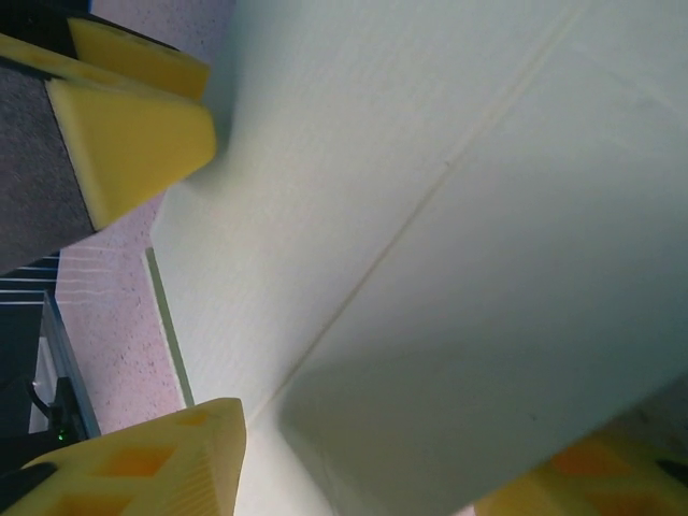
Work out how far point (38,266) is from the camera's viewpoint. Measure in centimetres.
61.0
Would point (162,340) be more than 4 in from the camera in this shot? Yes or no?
Yes.
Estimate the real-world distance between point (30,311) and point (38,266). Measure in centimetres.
7.2
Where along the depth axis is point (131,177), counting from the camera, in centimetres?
10.3
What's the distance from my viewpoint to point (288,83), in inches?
4.2
